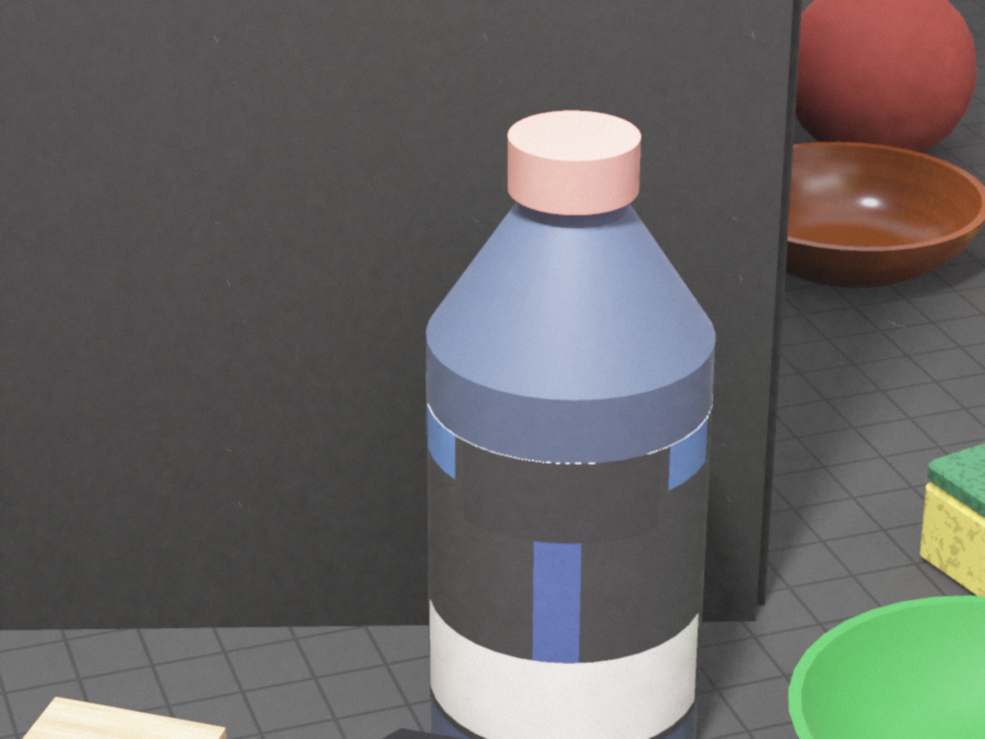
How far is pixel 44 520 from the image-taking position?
66.4 cm

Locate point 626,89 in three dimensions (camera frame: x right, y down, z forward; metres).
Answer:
(0.033, -0.069, 0.613)

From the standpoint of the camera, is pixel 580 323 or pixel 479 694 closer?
pixel 580 323

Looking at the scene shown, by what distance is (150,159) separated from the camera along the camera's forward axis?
61.8cm

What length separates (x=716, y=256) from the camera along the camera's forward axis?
2.079 feet

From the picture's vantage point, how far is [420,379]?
2.125 feet

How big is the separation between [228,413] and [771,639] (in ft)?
0.523

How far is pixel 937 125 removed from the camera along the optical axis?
37.39 inches

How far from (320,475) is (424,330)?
0.051 metres

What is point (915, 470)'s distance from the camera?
0.760 meters

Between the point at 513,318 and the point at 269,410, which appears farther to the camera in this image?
the point at 269,410

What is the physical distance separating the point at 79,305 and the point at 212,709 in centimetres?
11.0

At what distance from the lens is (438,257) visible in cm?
63.2

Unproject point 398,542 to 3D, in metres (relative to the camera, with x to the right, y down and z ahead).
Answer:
(-0.025, 0.046, 0.670)

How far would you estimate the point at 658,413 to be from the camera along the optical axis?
56.5 centimetres

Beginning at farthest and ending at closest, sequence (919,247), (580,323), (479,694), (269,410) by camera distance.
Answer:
(919,247) → (269,410) → (479,694) → (580,323)

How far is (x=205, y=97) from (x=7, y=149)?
0.168 ft

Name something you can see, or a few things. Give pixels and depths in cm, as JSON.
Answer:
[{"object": "bottle", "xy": [568, 459], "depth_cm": 56.4}]
